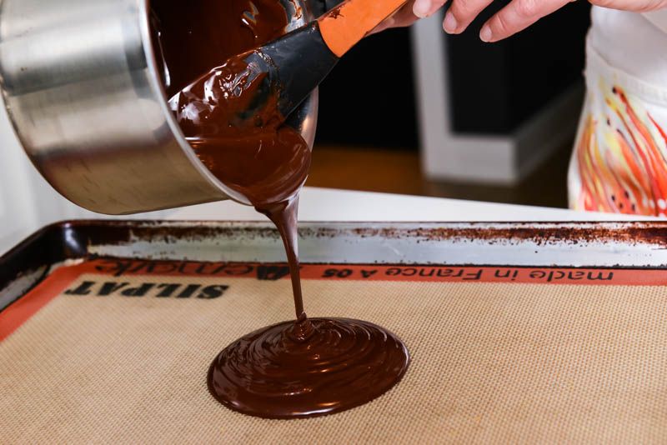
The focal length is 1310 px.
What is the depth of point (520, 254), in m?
0.743
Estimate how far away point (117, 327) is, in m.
0.741
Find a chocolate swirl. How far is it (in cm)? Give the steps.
Position in the image: (307, 368)
Opposite edges: (208, 382), (408, 355)
Apparent size = √((408 - 208)² + (382 - 355)²) = 202 px
Real size ≈ 10.3 cm
Depth = focal length · real size / apparent size = 1310 · 10.3 / 202 = 66.8 cm
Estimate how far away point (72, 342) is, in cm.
73.2
